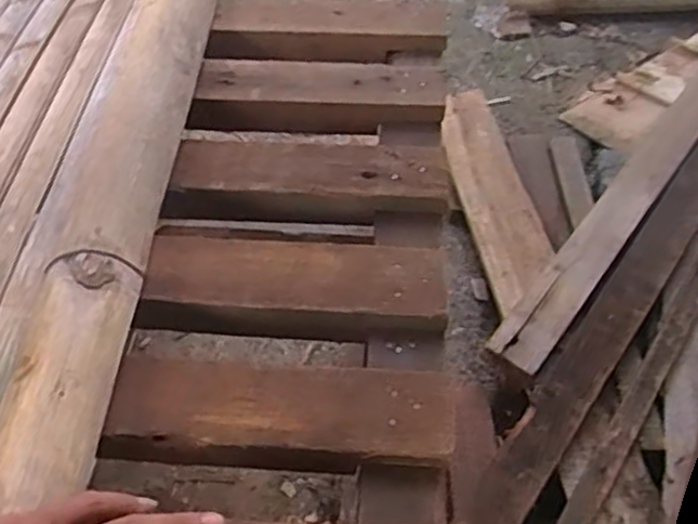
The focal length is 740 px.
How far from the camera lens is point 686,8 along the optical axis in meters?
1.506

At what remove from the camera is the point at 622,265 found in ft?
3.174

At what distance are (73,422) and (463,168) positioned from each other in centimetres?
82.5

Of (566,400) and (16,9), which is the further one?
(566,400)

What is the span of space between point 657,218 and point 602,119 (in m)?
0.351

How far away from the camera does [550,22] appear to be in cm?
149.5

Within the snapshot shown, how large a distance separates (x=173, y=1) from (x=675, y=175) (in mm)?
763

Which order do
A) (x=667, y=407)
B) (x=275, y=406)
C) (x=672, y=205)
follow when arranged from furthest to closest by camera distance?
(x=672, y=205)
(x=667, y=407)
(x=275, y=406)

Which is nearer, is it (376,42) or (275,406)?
(275,406)

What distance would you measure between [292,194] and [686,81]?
100.4 cm

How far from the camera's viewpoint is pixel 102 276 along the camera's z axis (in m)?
0.493

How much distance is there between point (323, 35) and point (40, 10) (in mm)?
277

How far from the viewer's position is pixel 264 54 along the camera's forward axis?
2.343 ft

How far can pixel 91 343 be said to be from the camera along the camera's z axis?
468 millimetres

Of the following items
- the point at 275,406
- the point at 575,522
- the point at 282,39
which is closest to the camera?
the point at 275,406

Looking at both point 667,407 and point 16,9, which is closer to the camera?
point 16,9

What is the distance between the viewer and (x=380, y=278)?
20.68 inches

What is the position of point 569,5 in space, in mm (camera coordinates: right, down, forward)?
(450, -522, 1492)

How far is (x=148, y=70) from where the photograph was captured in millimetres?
627

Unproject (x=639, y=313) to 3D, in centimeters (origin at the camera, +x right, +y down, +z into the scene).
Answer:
(36.3, 6.4, 91.7)

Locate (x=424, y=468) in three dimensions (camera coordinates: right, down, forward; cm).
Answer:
(4.7, 12.7, 45.3)

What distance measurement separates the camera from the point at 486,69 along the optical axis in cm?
141.6

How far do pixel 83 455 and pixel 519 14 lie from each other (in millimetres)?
1321
